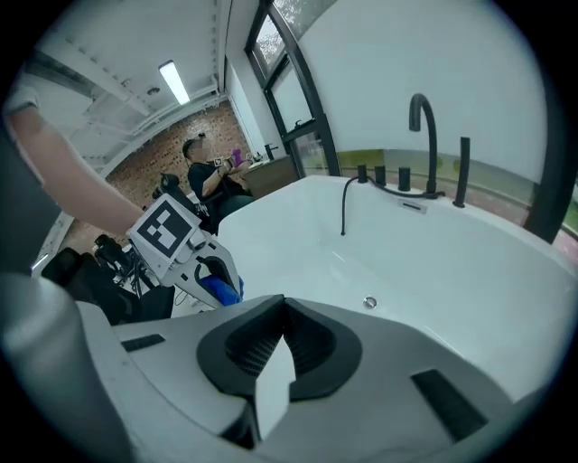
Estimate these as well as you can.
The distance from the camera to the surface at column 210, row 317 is 6.3 cm.
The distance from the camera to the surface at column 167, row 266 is 12.9 cm.
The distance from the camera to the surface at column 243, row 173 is 101.9 cm.
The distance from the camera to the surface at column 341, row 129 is 94.8 cm.
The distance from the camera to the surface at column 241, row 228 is 78.1 cm.
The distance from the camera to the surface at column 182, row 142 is 214.5 cm.
